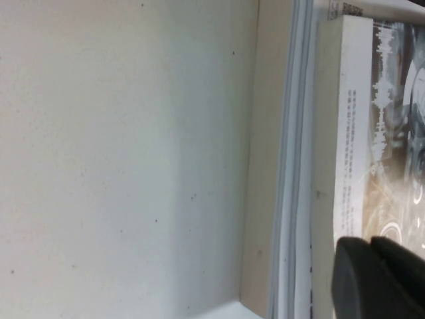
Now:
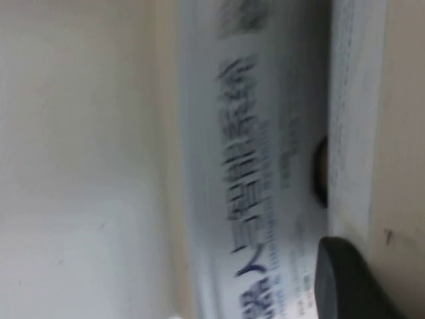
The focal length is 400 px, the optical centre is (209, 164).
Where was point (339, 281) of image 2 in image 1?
on the gripper
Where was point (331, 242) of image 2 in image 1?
on the gripper
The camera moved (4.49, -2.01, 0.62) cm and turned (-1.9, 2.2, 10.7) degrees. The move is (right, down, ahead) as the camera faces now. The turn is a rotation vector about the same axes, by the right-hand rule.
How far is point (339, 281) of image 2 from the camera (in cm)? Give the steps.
Match in image 1: it moves with the camera, so can't triangulate
Depth by eye ≈ 8.7 cm
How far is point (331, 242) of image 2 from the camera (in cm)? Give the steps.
Match in image 1: it moves with the camera, so can't triangulate
Depth by eye ≈ 10.6 cm
